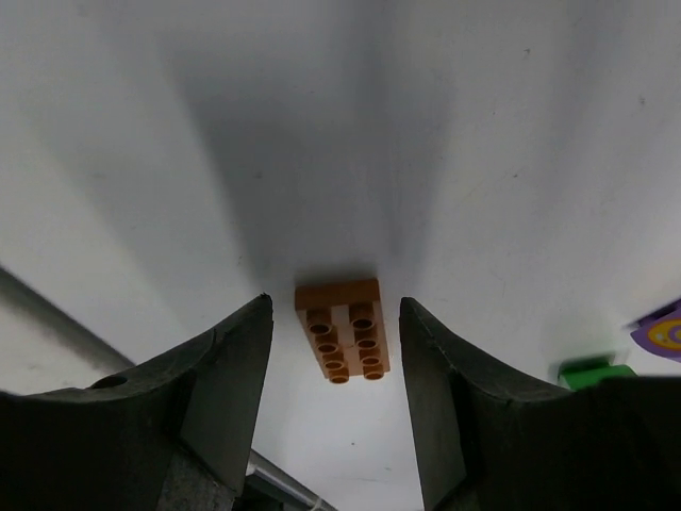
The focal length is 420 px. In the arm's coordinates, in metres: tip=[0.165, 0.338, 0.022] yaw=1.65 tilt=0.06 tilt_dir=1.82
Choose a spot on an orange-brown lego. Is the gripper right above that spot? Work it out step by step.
Orange-brown lego: pixel (342, 314)
Where the gripper would land: (333, 298)
Offset right in the picture ≈ 0.002 m
Offset up in the picture ≈ -0.008 m
Picture right, in the arm's axes = (cos(yaw), sin(yaw)) = (cos(1.65), sin(1.65)) = (-0.079, 0.997)
Picture up, in the arm's axes = (-sin(yaw), cos(yaw)) = (-0.997, -0.079)
Move = offset right · picture right + offset up · picture up = 0.002 · (-0.079, 0.997) + (-0.008) · (-0.997, -0.079) = (0.008, 0.003) m
Goal = tip + move = (0.165, 0.338) + (0.008, 0.003) = (0.173, 0.341) m
Distance to move = √(0.008² + 0.003²) = 0.009 m
Lined up (within 0.02 m)? 0.009 < 0.02, so yes
